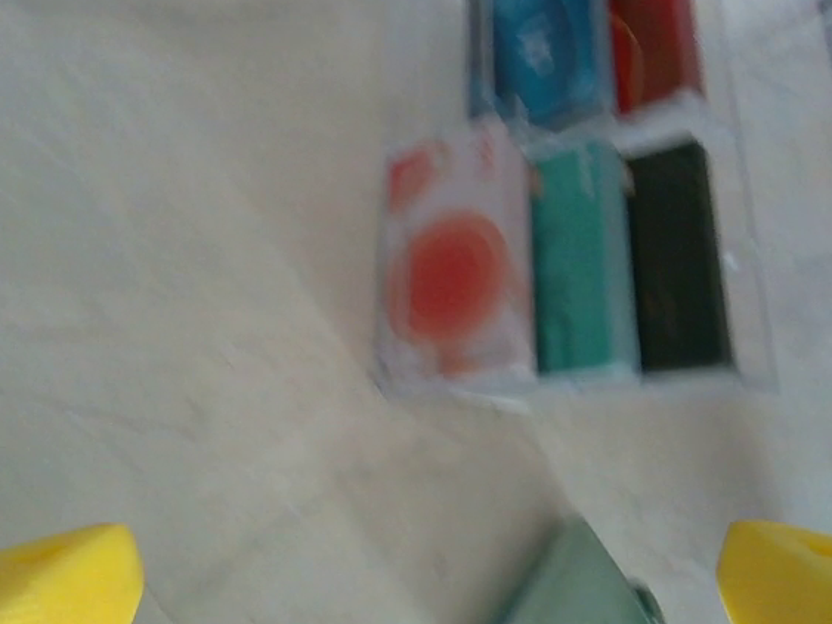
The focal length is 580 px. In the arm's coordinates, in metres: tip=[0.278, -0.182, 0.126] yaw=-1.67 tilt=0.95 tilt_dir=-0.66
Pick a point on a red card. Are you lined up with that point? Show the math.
Red card: pixel (653, 37)
Going straight down, the gripper lands at: (214, 538)
Error right in the image ≈ 0.113 m
Error up in the image ≈ 0.176 m
Image right, in the arm's axes = (cos(yaw), sin(yaw)) = (cos(-1.67), sin(-1.67)) = (-0.099, -0.995)
Image up, in the arm's axes = (-sin(yaw), cos(yaw)) = (0.995, -0.099)
Move = error right · image right + error up · image up = 0.113 · (-0.099, -0.995) + 0.176 · (0.995, -0.099) = (0.164, -0.130) m
New position = tip + move = (0.278, -0.182) + (0.164, -0.130) = (0.442, -0.312) m
Distance to move = √(0.164² + (-0.130)²) = 0.209 m
Lined up (within 0.02 m)? 0.209 ≥ 0.02, so no
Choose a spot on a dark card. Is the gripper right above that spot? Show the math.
Dark card: pixel (679, 259)
Going straight down, the gripper lands at: (214, 538)
Error right in the image ≈ 0.118 m
Error up in the image ≈ 0.089 m
Image right, in the arm's axes = (cos(yaw), sin(yaw)) = (cos(-1.67), sin(-1.67)) = (-0.099, -0.995)
Image up, in the arm's axes = (-sin(yaw), cos(yaw)) = (0.995, -0.099)
Move = error right · image right + error up · image up = 0.118 · (-0.099, -0.995) + 0.089 · (0.995, -0.099) = (0.077, -0.126) m
New position = tip + move = (0.278, -0.182) + (0.077, -0.126) = (0.355, -0.308) m
Distance to move = √(0.077² + (-0.126)²) = 0.148 m
Lined up (within 0.02 m)? 0.148 ≥ 0.02, so no
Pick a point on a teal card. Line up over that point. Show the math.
Teal card: pixel (584, 266)
Going straight down, the gripper lands at: (214, 538)
Error right in the image ≈ 0.092 m
Error up in the image ≈ 0.087 m
Image right, in the arm's axes = (cos(yaw), sin(yaw)) = (cos(-1.67), sin(-1.67)) = (-0.099, -0.995)
Image up, in the arm's axes = (-sin(yaw), cos(yaw)) = (0.995, -0.099)
Move = error right · image right + error up · image up = 0.092 · (-0.099, -0.995) + 0.087 · (0.995, -0.099) = (0.077, -0.100) m
New position = tip + move = (0.278, -0.182) + (0.077, -0.100) = (0.355, -0.282) m
Distance to move = √(0.077² + (-0.100)²) = 0.126 m
Lined up before the move (within 0.02 m)? 0.126 ≥ 0.02, so no
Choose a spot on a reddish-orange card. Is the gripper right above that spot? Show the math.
Reddish-orange card: pixel (454, 274)
Going straight down, the gripper lands at: (214, 538)
Error right in the image ≈ 0.064 m
Error up in the image ≈ 0.089 m
Image right, in the arm's axes = (cos(yaw), sin(yaw)) = (cos(-1.67), sin(-1.67)) = (-0.099, -0.995)
Image up, in the arm's axes = (-sin(yaw), cos(yaw)) = (0.995, -0.099)
Move = error right · image right + error up · image up = 0.064 · (-0.099, -0.995) + 0.089 · (0.995, -0.099) = (0.082, -0.072) m
New position = tip + move = (0.278, -0.182) + (0.082, -0.072) = (0.360, -0.254) m
Distance to move = √(0.082² + (-0.072)²) = 0.109 m
Lined up (within 0.02 m)? 0.109 ≥ 0.02, so no
